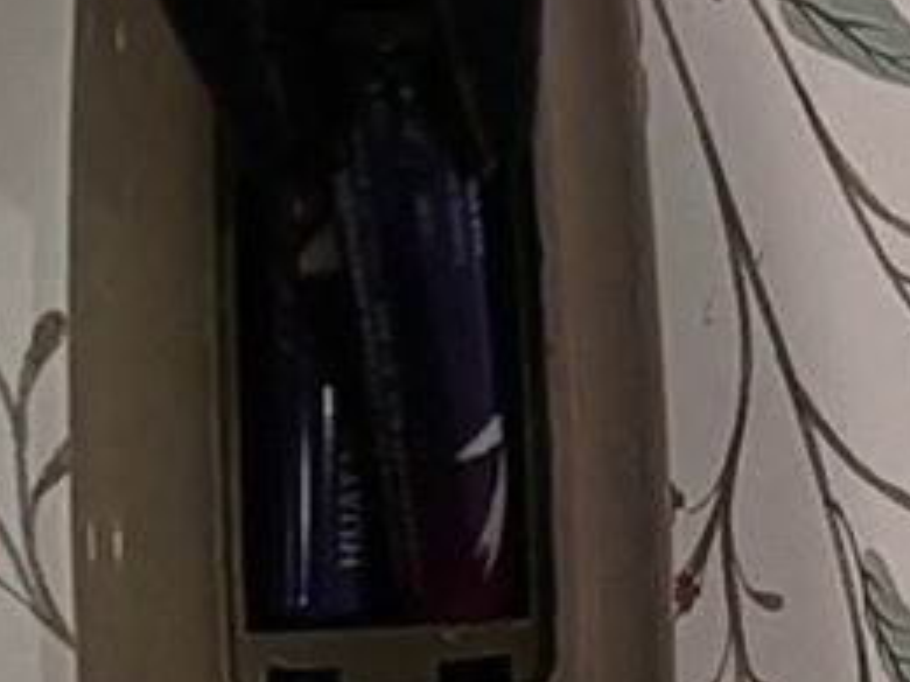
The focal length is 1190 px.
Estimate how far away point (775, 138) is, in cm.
13.1
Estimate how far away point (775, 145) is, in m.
0.131
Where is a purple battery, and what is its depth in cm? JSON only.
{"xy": [414, 239], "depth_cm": 8.0}
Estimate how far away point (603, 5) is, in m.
0.102
